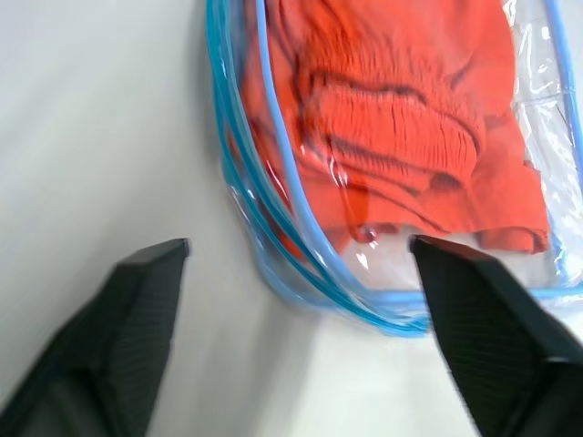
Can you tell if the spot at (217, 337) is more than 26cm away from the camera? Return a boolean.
false
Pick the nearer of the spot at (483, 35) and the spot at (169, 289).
The spot at (169, 289) is the nearer one.
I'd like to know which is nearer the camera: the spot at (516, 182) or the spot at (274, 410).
The spot at (274, 410) is nearer the lens.
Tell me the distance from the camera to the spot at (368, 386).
Maybe 15.0cm.
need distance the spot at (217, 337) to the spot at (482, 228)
Best guess: 13.0cm.
